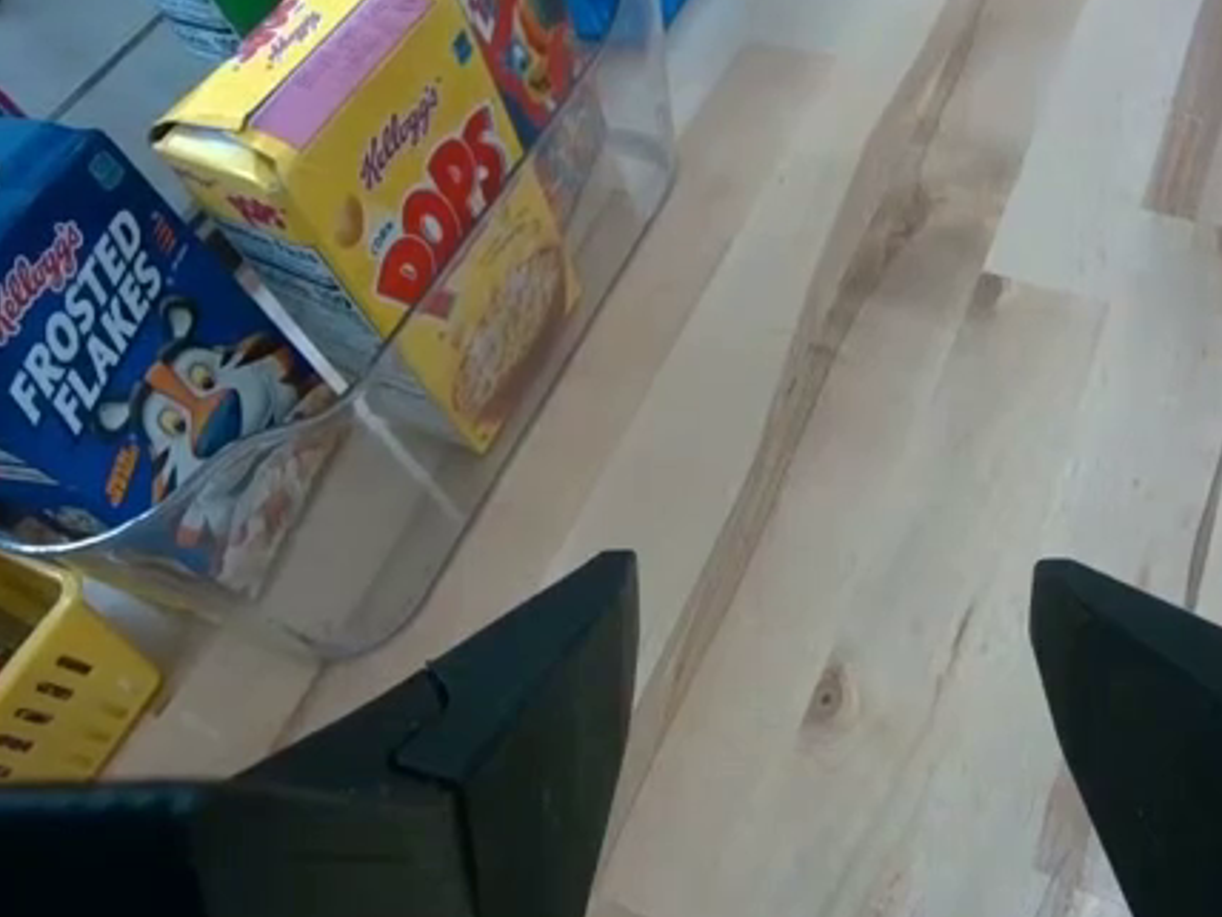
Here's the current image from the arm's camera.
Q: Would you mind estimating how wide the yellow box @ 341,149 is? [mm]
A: 77 millimetres
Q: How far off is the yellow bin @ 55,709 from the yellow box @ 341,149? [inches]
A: 6.5 inches
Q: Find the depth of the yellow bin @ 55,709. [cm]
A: 23.8 centimetres
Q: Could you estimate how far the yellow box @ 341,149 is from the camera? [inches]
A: 8.3 inches
